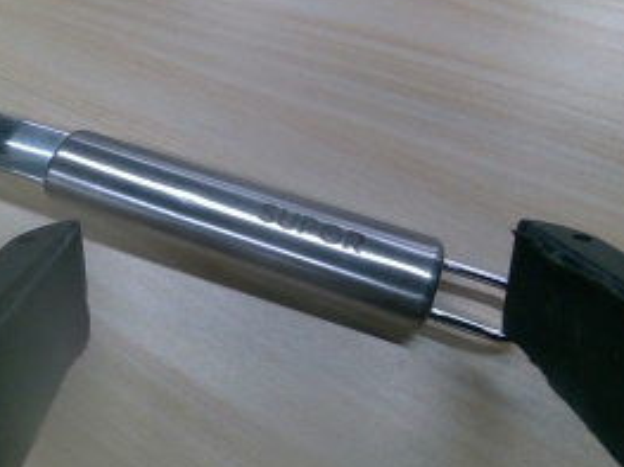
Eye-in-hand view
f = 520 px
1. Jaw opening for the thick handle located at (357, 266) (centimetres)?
2.6 cm.
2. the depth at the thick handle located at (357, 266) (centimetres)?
12.0 cm.
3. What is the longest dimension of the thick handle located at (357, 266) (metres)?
0.104 m.
